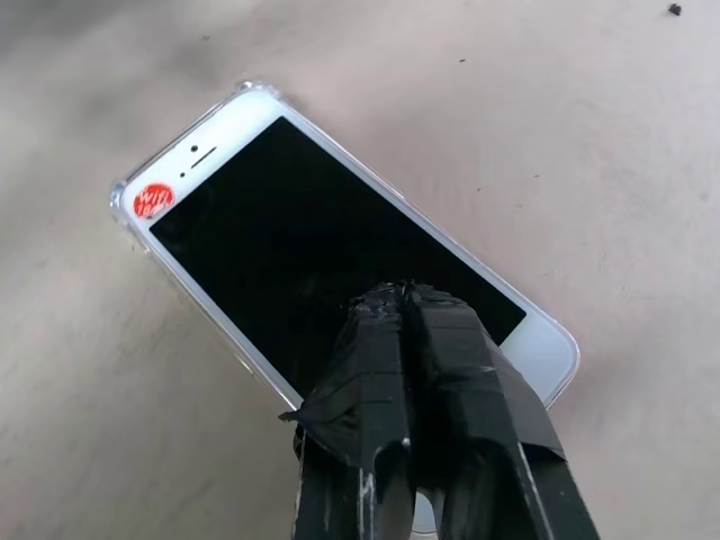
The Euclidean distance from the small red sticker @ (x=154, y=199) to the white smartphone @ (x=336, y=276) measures 56 mm.
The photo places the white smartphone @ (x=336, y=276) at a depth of 112 mm.
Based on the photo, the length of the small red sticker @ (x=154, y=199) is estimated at 12 mm.
